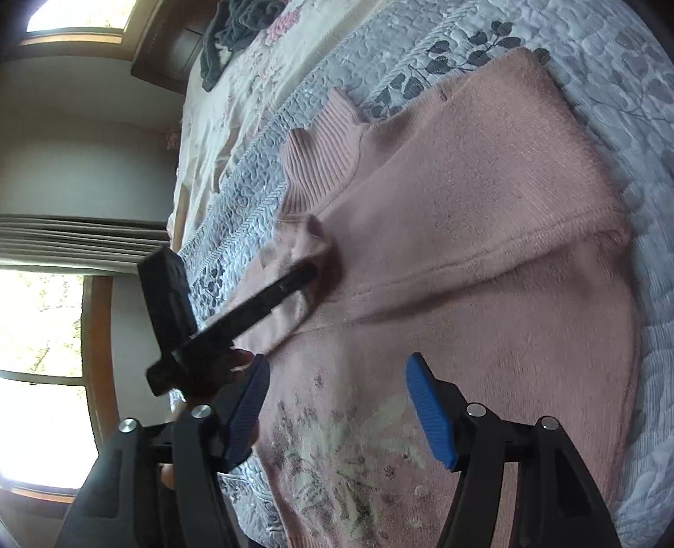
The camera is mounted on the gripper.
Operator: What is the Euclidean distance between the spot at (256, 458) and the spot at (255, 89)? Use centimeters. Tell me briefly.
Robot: A string stretched from the spot at (256, 458) to the spot at (255, 89) would measure 79.9 centimeters.
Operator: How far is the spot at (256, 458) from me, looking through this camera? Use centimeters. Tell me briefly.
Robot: The camera sees the spot at (256, 458) at a depth of 33.4 centimeters.
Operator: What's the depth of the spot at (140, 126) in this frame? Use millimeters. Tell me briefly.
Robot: From where the picture was taken, the spot at (140, 126) is about 1453 millimeters away.
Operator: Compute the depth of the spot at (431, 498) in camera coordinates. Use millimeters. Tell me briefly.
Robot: The spot at (431, 498) is at a depth of 151 millimeters.
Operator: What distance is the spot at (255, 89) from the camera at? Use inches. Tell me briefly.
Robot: From where the picture was taken, the spot at (255, 89) is about 21.9 inches away.
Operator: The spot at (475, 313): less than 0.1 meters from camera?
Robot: No
